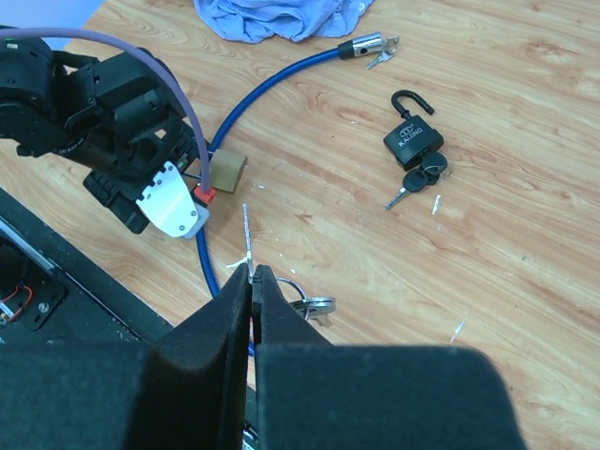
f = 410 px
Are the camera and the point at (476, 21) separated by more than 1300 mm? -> Nope.
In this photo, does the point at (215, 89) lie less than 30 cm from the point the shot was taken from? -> Nope.
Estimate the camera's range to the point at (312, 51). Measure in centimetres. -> 61.6 cm.
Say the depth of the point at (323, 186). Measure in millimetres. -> 532 mm.
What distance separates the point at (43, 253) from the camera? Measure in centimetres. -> 58.5 cm.
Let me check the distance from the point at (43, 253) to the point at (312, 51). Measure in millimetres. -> 505 mm.
